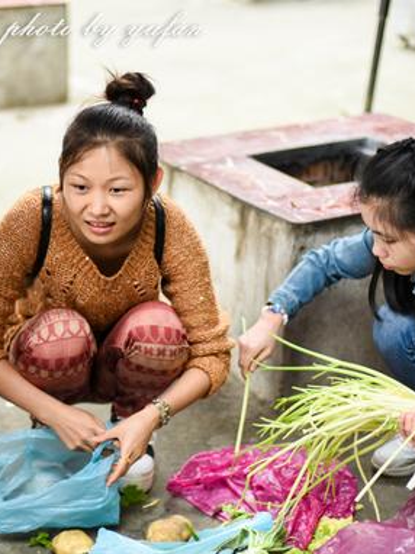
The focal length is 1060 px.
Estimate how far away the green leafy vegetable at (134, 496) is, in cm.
277.1
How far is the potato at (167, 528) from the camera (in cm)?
255.7
